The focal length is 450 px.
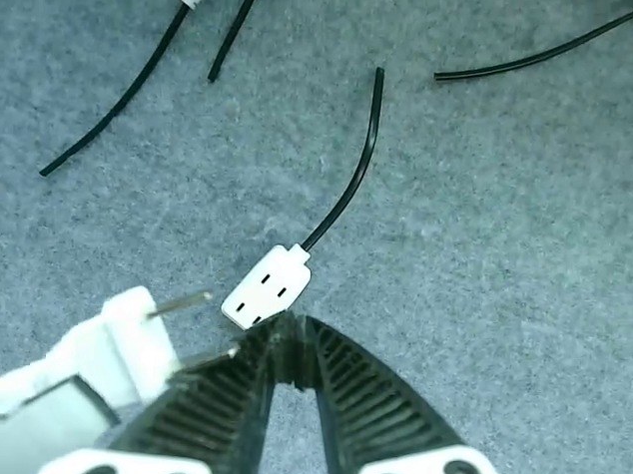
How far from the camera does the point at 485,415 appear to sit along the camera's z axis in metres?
0.277

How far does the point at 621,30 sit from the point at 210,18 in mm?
247

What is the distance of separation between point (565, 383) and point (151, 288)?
26.2 centimetres

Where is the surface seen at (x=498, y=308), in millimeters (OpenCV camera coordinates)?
(112, 44, 274)

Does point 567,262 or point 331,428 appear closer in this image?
point 331,428

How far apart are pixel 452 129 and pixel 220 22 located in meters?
0.153

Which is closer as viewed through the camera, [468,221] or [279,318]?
[279,318]

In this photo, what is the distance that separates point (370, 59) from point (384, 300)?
14.6cm

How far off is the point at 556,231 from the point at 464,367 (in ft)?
0.331

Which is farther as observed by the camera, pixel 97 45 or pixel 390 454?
pixel 97 45

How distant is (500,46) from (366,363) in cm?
23.8

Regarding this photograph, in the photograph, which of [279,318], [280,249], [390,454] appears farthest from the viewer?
[280,249]

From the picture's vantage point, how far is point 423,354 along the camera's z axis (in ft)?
0.906

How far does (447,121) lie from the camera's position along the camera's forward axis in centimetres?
27.1

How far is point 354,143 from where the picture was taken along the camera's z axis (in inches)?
10.70

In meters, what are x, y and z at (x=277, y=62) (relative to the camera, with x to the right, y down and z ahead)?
(-0.023, -0.104, 0.271)

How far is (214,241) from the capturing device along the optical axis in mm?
276

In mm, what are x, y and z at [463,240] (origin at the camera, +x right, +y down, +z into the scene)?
(90, 2, 273)

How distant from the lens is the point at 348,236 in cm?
27.4

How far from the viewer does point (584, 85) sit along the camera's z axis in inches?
10.55

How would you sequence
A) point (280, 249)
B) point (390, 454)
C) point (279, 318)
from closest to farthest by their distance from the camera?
point (390, 454) → point (279, 318) → point (280, 249)

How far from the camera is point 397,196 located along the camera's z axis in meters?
0.273

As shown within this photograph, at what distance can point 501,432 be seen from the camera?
0.278 m
